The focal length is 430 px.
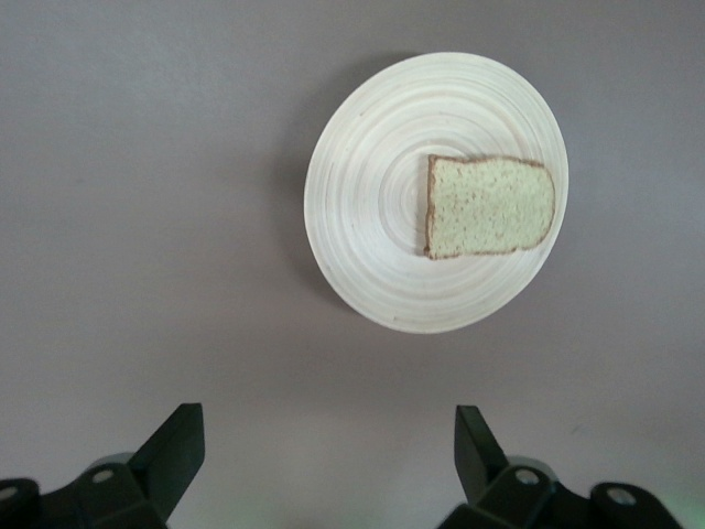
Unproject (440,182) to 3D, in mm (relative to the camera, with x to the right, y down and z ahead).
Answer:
(93, -96, 470)

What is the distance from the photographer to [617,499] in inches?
3.77

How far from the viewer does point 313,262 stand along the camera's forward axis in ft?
1.64

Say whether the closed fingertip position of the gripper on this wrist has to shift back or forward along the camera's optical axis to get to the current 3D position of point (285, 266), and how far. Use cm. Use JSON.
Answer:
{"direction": "forward", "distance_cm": 32.8}

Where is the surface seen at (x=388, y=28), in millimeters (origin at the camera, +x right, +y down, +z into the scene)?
(33, -248, 437)

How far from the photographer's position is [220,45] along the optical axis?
16.00 inches

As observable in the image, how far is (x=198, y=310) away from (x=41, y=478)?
28.4cm

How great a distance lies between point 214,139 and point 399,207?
0.690 feet

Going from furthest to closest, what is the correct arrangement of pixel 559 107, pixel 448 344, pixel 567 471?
1. pixel 567 471
2. pixel 448 344
3. pixel 559 107

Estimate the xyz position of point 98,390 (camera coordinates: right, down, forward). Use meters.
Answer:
(-0.296, 0.140, 0.487)

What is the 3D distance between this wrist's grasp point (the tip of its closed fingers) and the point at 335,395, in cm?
40.7

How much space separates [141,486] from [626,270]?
2.135 ft

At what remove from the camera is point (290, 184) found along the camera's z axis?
1.526 feet

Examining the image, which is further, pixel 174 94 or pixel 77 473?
pixel 77 473

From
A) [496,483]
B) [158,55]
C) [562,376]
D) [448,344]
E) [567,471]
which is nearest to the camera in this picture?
[496,483]

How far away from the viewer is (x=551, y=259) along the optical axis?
1.858 feet

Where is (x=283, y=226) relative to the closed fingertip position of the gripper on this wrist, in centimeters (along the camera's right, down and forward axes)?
(-7.0, -11.0, 31.3)

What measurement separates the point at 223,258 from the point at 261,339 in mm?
110

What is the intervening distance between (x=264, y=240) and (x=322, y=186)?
9.4 centimetres

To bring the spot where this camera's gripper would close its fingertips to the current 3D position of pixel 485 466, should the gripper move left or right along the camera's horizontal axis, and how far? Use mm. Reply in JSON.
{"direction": "right", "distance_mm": 45}

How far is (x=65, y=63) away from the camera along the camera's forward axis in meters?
0.38

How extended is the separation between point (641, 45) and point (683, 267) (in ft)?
1.04

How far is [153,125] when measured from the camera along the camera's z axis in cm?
41.5

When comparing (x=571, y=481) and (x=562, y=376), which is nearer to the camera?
(x=562, y=376)

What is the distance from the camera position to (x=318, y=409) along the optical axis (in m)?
0.56

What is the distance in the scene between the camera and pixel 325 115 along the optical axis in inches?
17.76

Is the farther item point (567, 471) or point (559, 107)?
point (567, 471)
